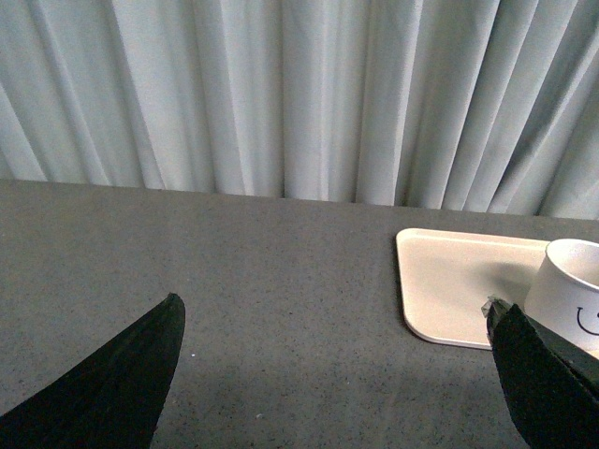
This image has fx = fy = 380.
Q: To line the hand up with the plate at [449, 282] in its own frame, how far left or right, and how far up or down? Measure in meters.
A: 0.192 meters to the right, 0.239 meters down
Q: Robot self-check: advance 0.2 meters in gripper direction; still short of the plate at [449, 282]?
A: Yes
